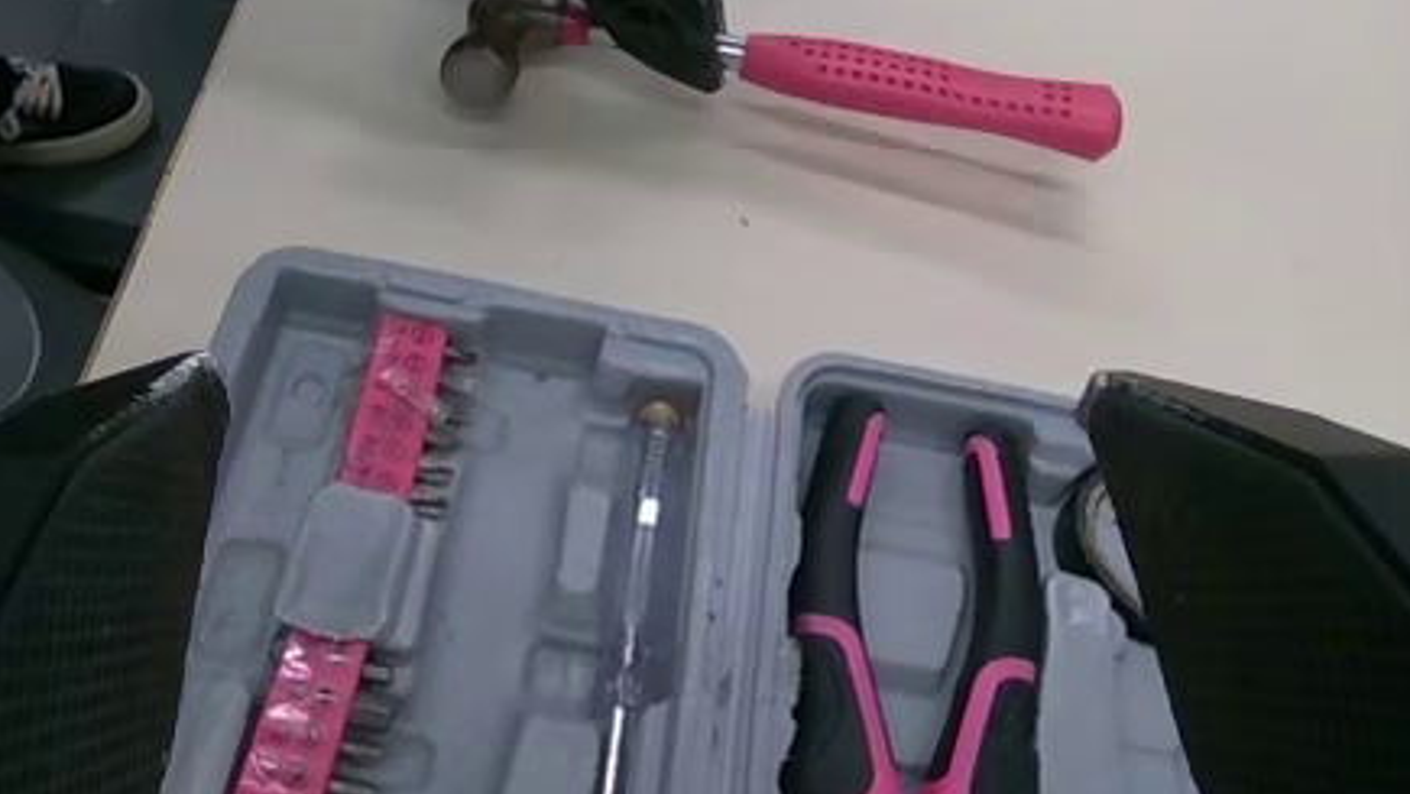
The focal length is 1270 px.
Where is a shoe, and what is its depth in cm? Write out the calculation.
Pixel: (72, 111)
Edge pixels: (18, 59), (22, 166)
Size in pixels = √((22 − 18)² + (166 − 59)²) = 107 px
Physical size ≈ 9.5 cm
Depth = focal length × physical size ÷ size in pixels = 1270 × 9.5 ÷ 107 = 112.8 cm
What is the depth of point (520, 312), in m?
0.292
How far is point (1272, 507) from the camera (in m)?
0.075
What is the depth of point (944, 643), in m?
0.269
